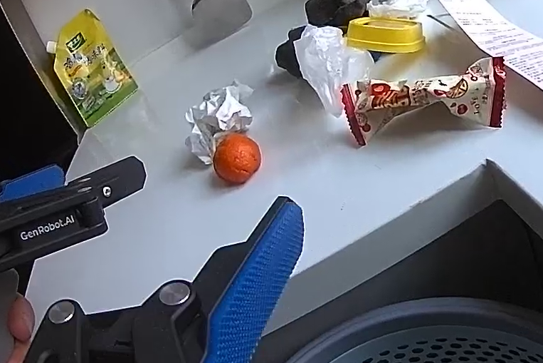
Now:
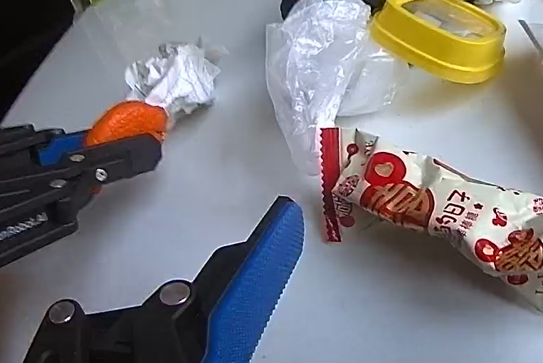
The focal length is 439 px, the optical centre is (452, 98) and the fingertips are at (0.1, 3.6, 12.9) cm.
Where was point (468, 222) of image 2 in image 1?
[427, 85]
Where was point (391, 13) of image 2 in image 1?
[354, 28]
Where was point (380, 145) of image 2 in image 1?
[373, 81]
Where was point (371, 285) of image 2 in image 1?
[389, 154]
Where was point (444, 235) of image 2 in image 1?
[418, 95]
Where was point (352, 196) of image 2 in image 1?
[366, 106]
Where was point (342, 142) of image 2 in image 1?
[351, 91]
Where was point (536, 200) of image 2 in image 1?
[459, 75]
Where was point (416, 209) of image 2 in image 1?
[401, 93]
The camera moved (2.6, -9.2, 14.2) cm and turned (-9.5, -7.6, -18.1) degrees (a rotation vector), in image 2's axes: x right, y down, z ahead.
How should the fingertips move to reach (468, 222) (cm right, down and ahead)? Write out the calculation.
Same point in image 1: (427, 85)
Lens distortion: small
Corrected for the turn = (427, 85) rotated by (9.5, 7.6, 18.1) degrees = (502, 14)
Shift in y = 14 − 222 = -208 px
Pixels from centre = 14 − 98 = -84 px
Depth = (focal length × move down − pixels from centre × move ahead) / shift = (439 × (-9.2) − (-84) × 14.2) / (-208) = (-4038.8 − (-1192.8)) / (-208) = -2846 / (-208) = 13.7 cm
Right of the camera = (x − centre x) × depth / focal length = (468 − 452) × 13.7 / 439 = 0.5 cm
Down from the camera = (y − centre y) × depth / focal length = (222 − 98) × 13.7 / 439 = 3.9 cm
Offset = (right, down, depth) − fingertips = (0.5, 3.9, 13.7) − (0.1, 3.6, 12.9) = (0.4, 0.3, 0.8) cm
Would closing now pinch that exact spot? maybe
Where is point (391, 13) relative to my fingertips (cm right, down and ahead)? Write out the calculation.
Same point in image 1: (354, 28)
Lens distortion: small
Corrected for the turn = (354, 28) rotated by (9.5, 7.6, 18.1) degrees = (449, -65)
Shift in y = -65 − 13 = -78 px
Pixels from centre = -65 − 98 = -163 px
Depth = (focal length × move down − pixels from centre × move ahead) / shift = (439 × (-9.2) − (-163) × 14.2) / (-78) = (-4038.8 − (-2314.6)) / (-78) = -1724.2 / (-78) = 22.1 cm
Right of the camera = (x − centre x) × depth / focal length = (391 − 452) × 22.1 / 439 = -3.1 cm
Down from the camera = (y − centre y) × depth / focal length = (13 − 98) × 22.1 / 439 = -4.3 cm
Offset = (right, down, depth) − fingertips = (-3.1, -4.3, 22.1) − (0.1, 3.6, 12.9) = (-3.2, -7.9, 9.2) cm
Would closing now pinch that exact spot? no
